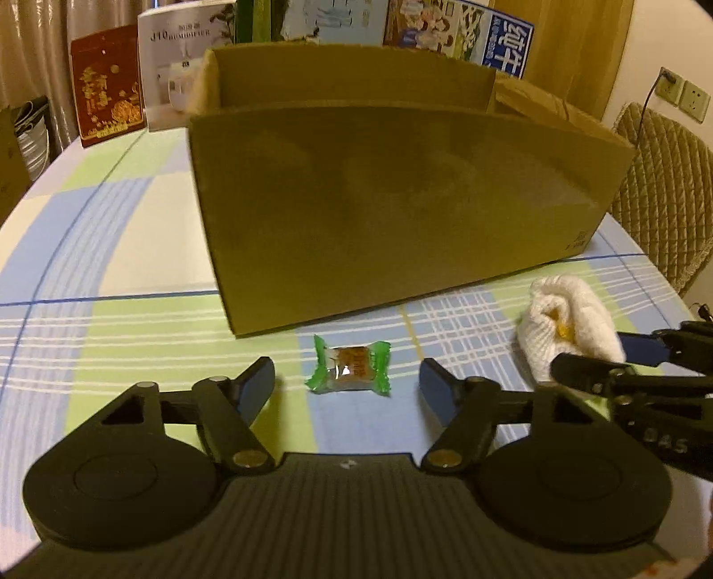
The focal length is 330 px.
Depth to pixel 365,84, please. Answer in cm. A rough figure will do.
~30 centimeters
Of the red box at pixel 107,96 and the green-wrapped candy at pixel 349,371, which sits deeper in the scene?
the red box
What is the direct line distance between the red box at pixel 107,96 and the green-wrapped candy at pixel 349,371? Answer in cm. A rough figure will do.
~49 centimeters
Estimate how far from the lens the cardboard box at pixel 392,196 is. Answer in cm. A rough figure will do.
~15 centimeters
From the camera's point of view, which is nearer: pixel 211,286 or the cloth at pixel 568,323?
the cloth at pixel 568,323
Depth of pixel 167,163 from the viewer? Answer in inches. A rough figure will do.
~13 inches
